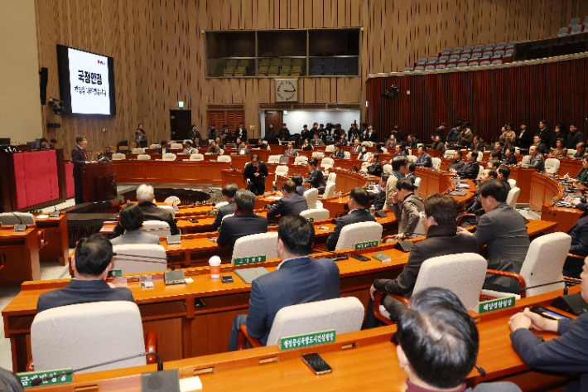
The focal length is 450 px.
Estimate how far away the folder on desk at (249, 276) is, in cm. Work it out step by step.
Edge pixels: (237, 275), (269, 271)
Physical span: about 20.6 cm
Span in the image = sqrt((269 - 237)^2 + (275 - 271)^2) = 32 px
Distance = focal length * physical span / span in the image = 450 * 20.6 / 32 = 289.7 cm
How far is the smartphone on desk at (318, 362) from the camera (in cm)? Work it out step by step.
Edge pixels: (307, 353), (326, 373)
Physical span: about 10.5 cm
Span in the image = sqrt((326 - 307)^2 + (373 - 353)^2) = 28 px
Distance = focal length * physical span / span in the image = 450 * 10.5 / 28 = 168.8 cm
